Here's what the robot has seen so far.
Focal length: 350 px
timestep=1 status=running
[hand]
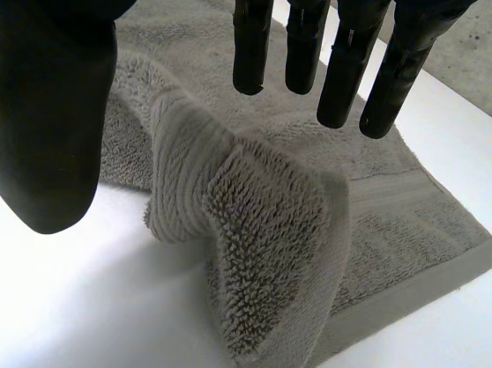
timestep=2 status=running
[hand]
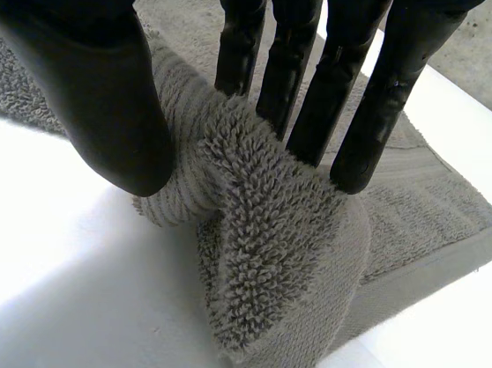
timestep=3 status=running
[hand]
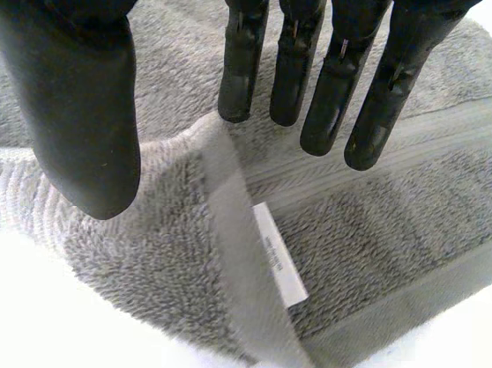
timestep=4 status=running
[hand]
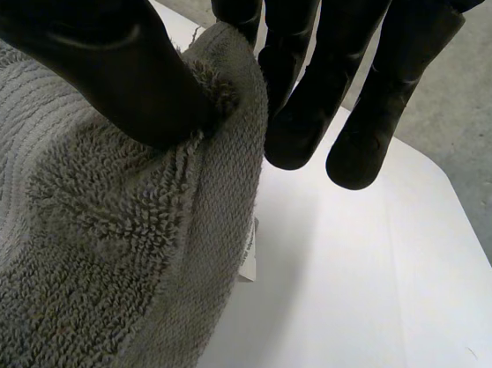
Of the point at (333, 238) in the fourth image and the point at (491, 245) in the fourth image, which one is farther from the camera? The point at (491, 245) in the fourth image.
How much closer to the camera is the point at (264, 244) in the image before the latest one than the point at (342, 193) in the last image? 142mm.
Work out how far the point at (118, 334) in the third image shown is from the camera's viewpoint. 133mm.
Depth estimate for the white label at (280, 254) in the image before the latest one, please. 155mm.
